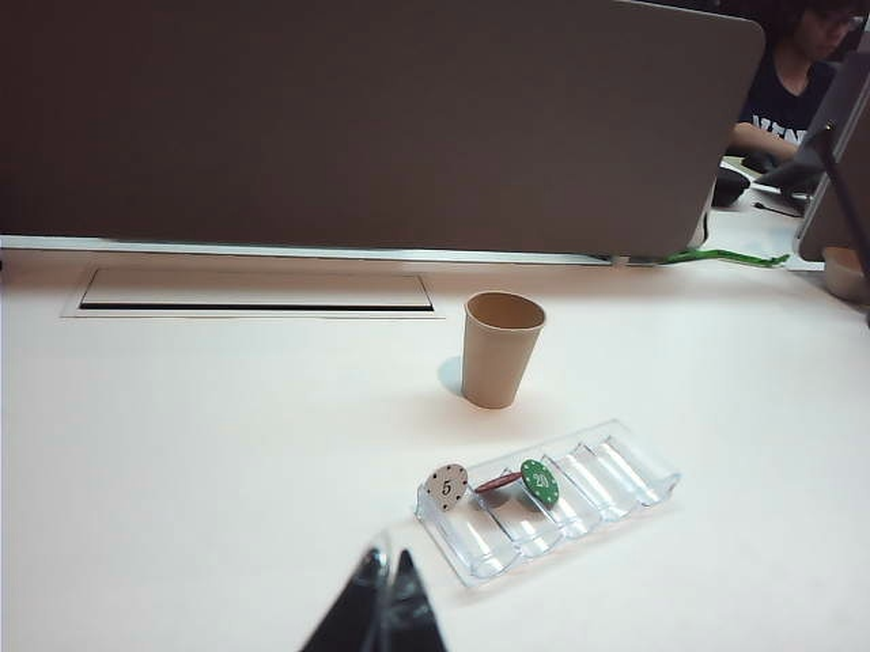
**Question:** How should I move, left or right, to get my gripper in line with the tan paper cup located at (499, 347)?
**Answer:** right

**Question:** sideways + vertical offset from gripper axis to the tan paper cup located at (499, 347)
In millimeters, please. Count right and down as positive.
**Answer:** [51, 194]

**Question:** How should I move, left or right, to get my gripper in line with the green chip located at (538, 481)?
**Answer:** right

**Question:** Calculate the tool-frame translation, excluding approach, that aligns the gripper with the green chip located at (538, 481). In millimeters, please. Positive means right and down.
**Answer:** [78, 258]

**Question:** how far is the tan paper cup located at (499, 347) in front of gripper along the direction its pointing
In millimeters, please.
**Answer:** 395

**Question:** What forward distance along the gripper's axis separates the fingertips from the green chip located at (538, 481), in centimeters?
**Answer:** 29.8

